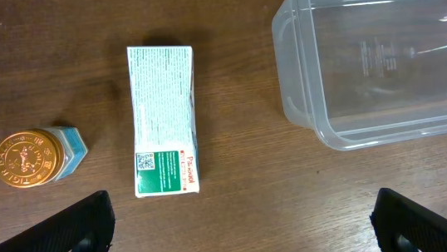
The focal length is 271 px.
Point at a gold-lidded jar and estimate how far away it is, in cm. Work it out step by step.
Location: (29, 158)
Edges: (34, 128), (46, 182)
Span in pixels = sqrt((46 - 34)^2 + (182 - 128)^2) = 55 px
Physical span ≈ 3.8 cm
Distance = focal length * physical span / span in pixels = 271 * 3.8 / 55 = 18.7 cm
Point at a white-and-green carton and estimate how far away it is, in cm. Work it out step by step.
Location: (164, 121)
Edges: (159, 46), (168, 195)
Span in pixels = sqrt((168 - 159)^2 + (195 - 46)^2) = 149 px
Physical span ≈ 11.9 cm
Distance = focal length * physical span / span in pixels = 271 * 11.9 / 149 = 21.6 cm
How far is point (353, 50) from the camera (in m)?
0.28
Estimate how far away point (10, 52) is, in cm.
22.5
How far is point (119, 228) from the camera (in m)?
0.24
